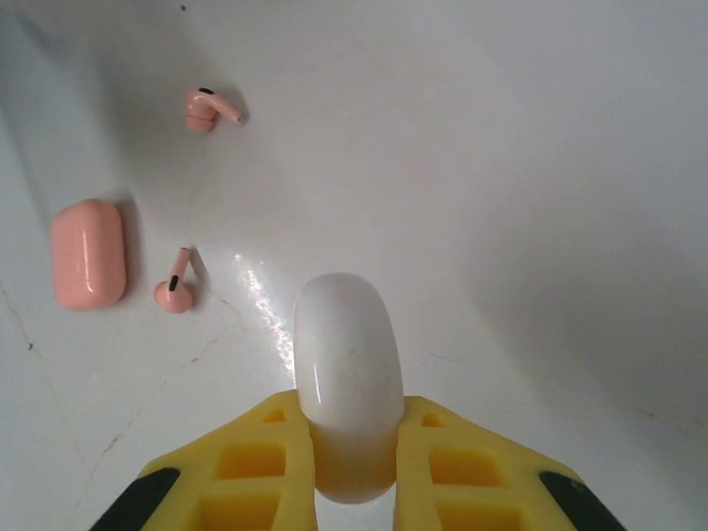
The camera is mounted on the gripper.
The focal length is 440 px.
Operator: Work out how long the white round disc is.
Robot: Approx. 4.4cm
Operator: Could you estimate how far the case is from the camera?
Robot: Approx. 22.5cm
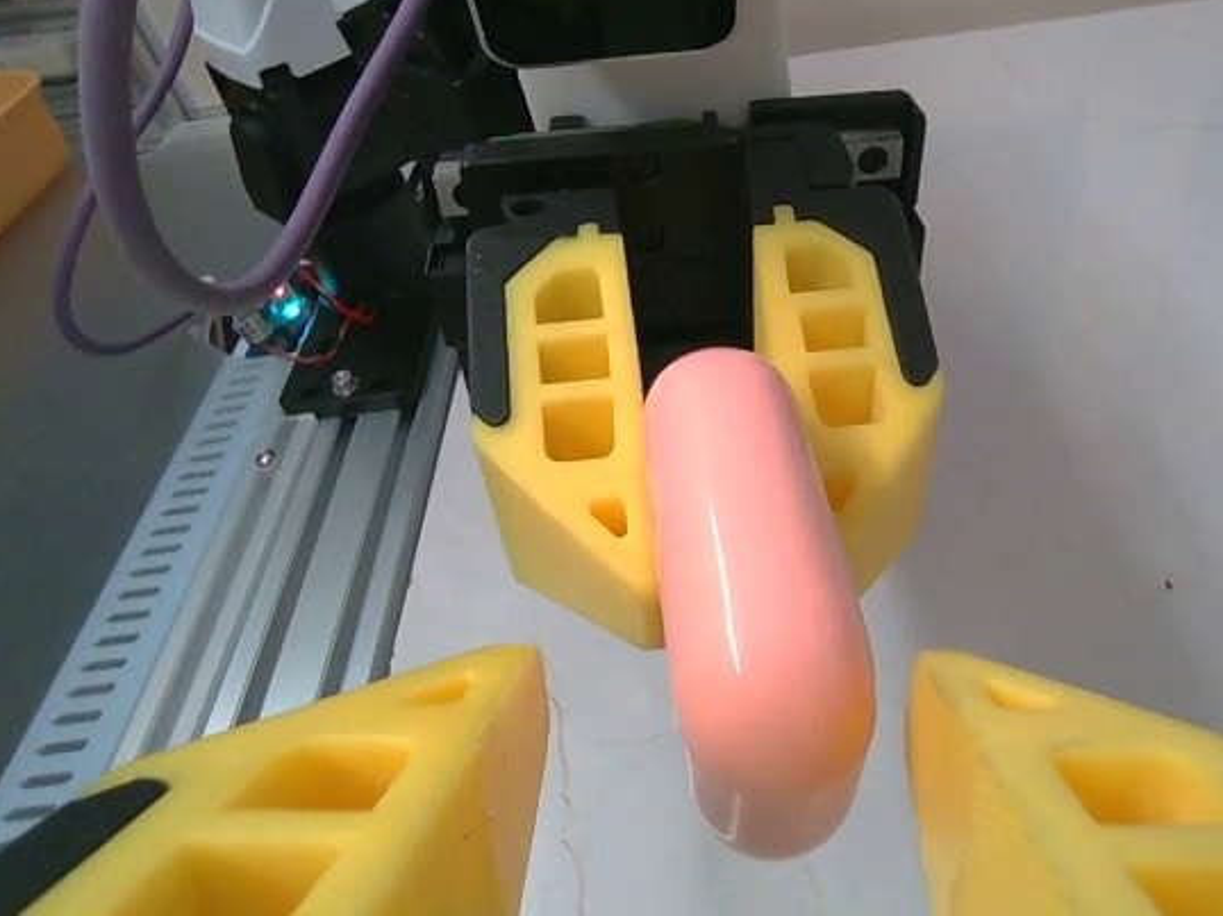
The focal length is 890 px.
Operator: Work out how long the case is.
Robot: Approx. 6.0cm
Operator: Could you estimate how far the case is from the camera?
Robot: Approx. 9.1cm
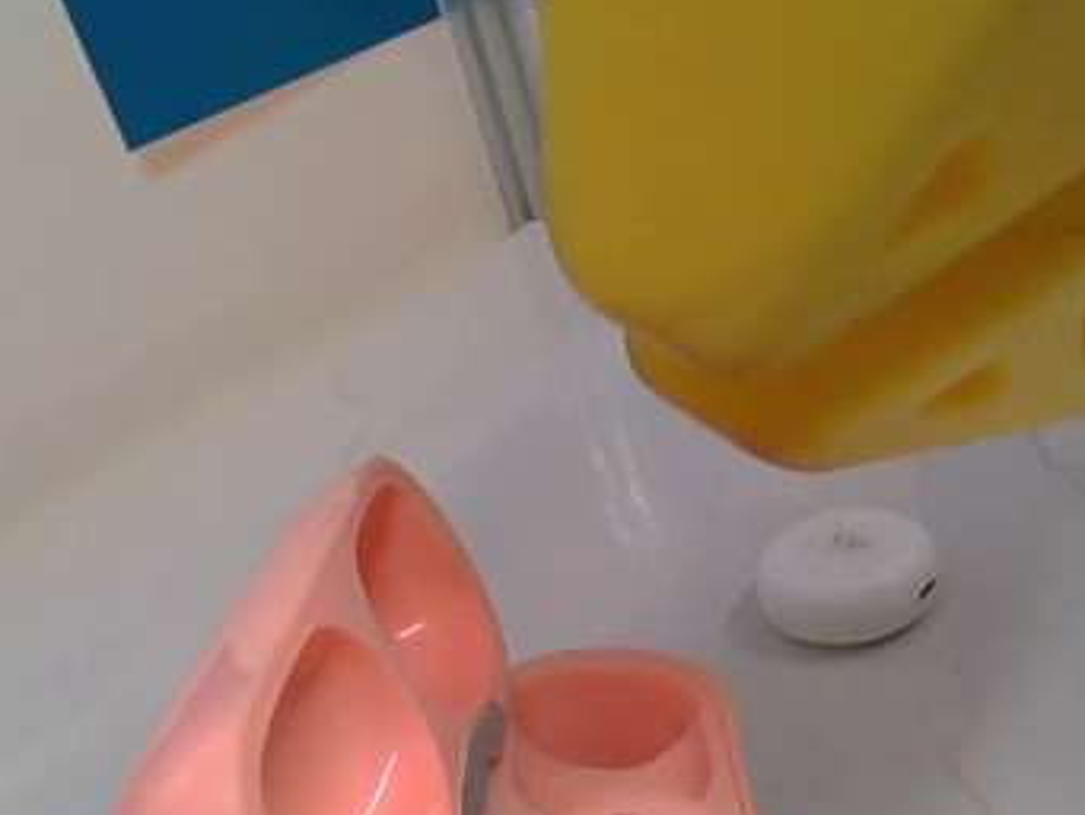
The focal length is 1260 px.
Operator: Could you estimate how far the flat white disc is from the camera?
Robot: Approx. 32.9cm
